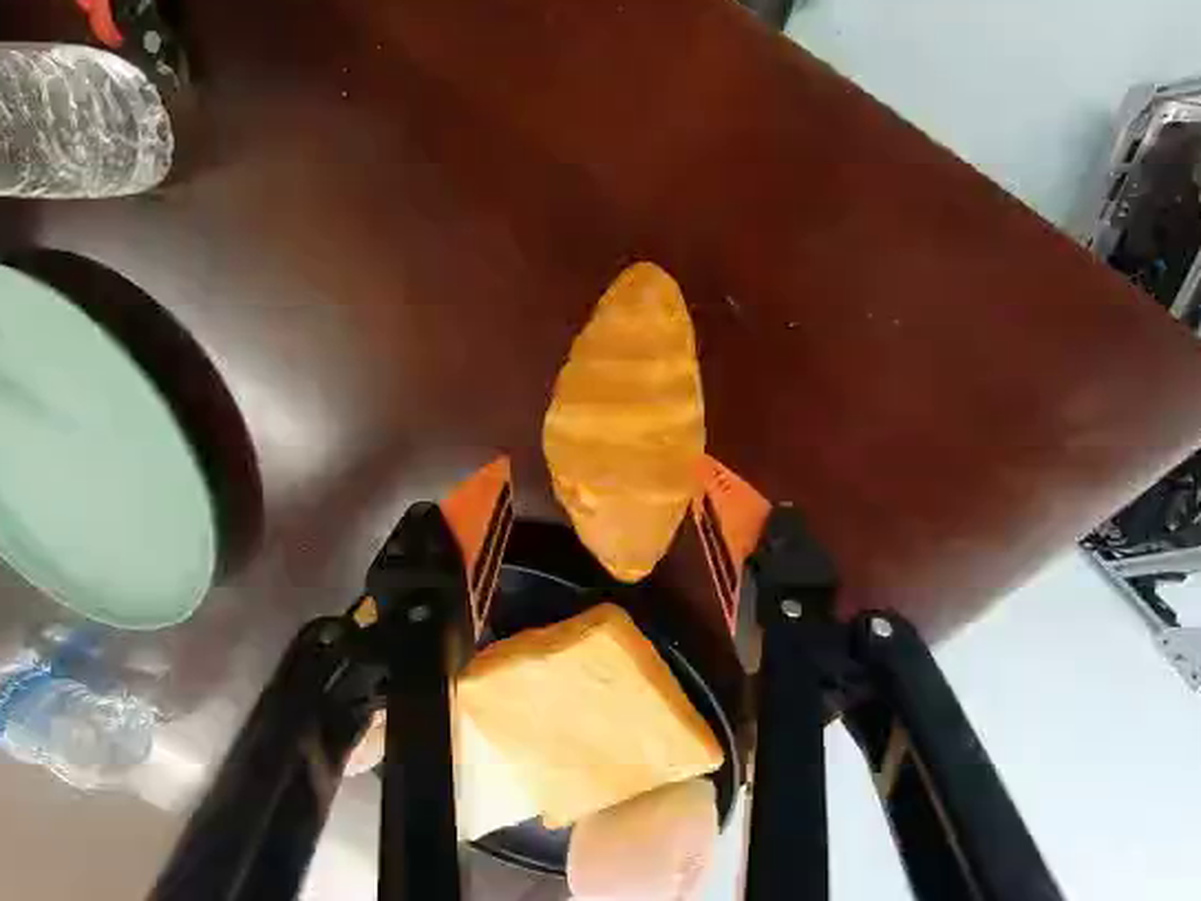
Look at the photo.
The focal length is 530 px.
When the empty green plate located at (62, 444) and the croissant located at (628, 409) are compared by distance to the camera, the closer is the croissant.
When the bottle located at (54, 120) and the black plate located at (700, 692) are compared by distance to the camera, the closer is the bottle.
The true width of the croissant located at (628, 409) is 6.3 cm.
